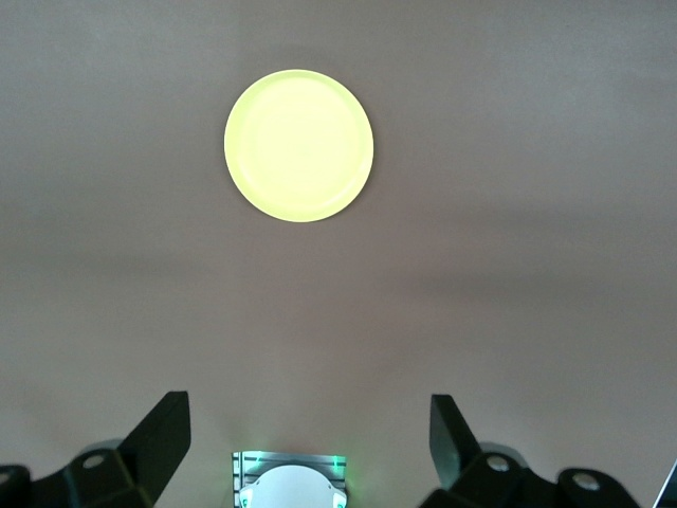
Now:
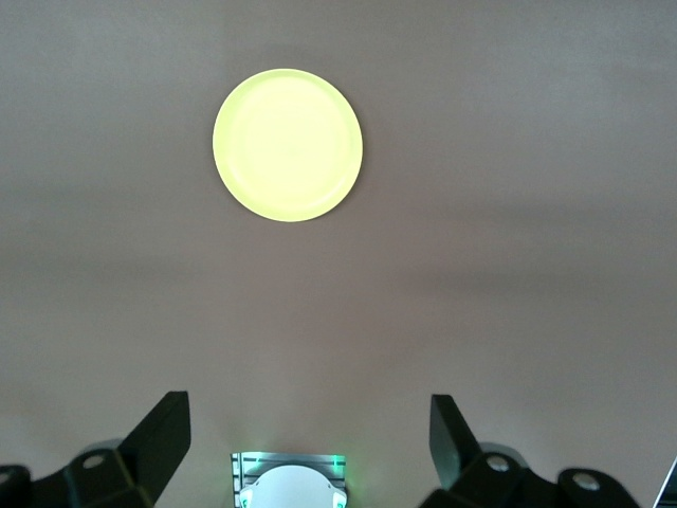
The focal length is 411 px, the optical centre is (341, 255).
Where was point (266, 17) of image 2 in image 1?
[280, 17]
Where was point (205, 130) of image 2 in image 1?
[217, 128]
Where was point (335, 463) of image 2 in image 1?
[336, 463]
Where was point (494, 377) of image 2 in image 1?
[496, 380]
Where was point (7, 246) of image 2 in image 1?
[13, 240]
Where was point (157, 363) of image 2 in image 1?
[160, 361]
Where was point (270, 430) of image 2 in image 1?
[272, 429]
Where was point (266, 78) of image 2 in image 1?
[279, 79]
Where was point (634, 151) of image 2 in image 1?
[640, 160]
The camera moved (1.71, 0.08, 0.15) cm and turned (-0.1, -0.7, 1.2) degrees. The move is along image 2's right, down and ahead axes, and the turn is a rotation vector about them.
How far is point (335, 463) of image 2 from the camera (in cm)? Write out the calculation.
Same point in image 1: (336, 463)
Lens distortion: small
With the camera's turn undone = (336, 463) rotated by (0.1, 0.7, -1.2) degrees = (345, 462)
Parallax in x = 345 - 335 = 10 px
Pixels from centre = 345 - 341 = 4 px
Depth = (focal length · move right - pixels from centre · move ahead) / parallax = (411 · 1.71 - 4 · 0.15) / 10 = (702.81 - 0.6) / 10 = 702.21 / 10 = 70.2 cm
